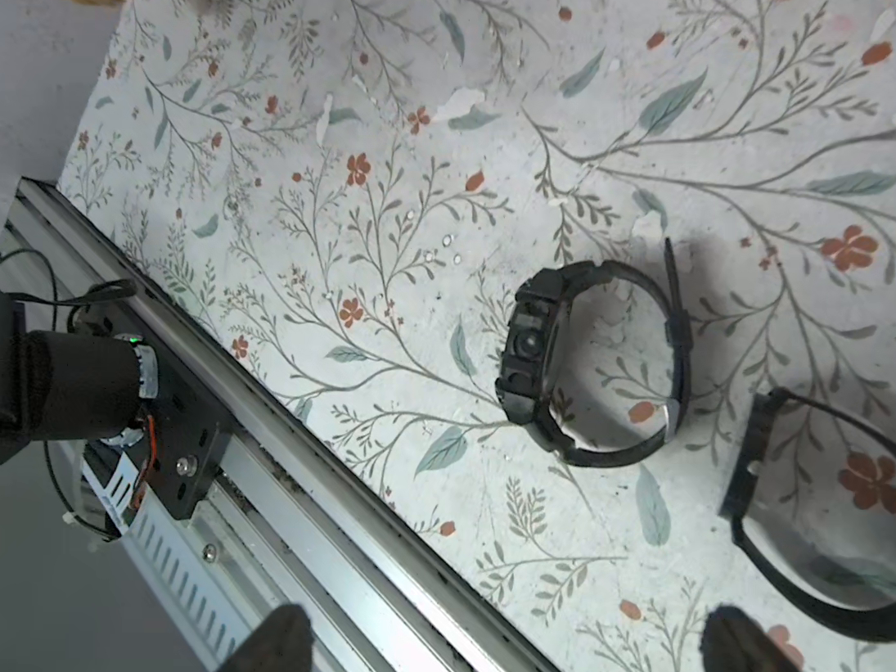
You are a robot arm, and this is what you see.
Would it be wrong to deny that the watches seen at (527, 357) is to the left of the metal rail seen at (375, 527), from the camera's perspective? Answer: No.
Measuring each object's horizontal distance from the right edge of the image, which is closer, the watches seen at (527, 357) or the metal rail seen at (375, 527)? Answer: The watches.
